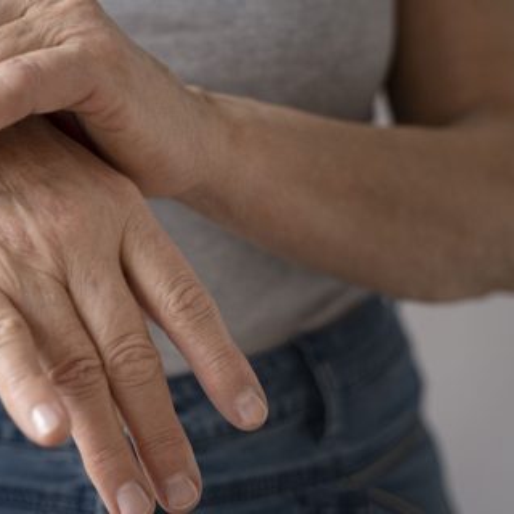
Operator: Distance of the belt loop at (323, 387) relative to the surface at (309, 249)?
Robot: 84 mm
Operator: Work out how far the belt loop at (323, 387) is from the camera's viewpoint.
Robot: 955 mm
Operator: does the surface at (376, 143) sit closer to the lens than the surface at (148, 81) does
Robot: no
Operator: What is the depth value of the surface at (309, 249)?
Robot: 918 mm
